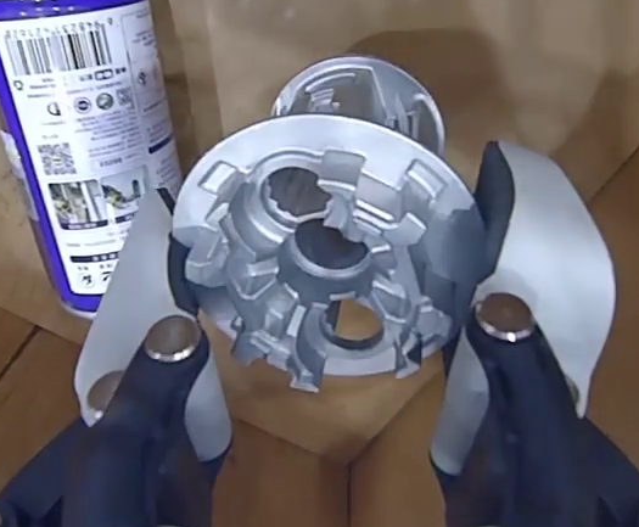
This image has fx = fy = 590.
please estimate depth for the spot at pixel <418, 194>
In cm, please.

I'd say 10.0 centimetres.

Tell me the distance from the viewpoint to the spot at pixel <286, 352>. In cm, please.

Somewhere near 11.5 centimetres.

What is the depth value of the spot at pixel <439, 79>? In cm, please.

Close to 17.9 centimetres.

Estimate how far from the lens the spot at pixel <38, 425> is. In cm, please.

Close to 21.5 centimetres.

Is the spot at pixel <140, 135> at less than 9 centimetres from the camera? Yes or no?

No

closest to cam between the spot at pixel <62, 245> and the spot at pixel <296, 296>?

Should be the spot at pixel <296, 296>.

Measure the spot at pixel <62, 245> to the spot at pixel <38, 425>, straight line. In cm, please.

Roughly 7.2 centimetres in a straight line.

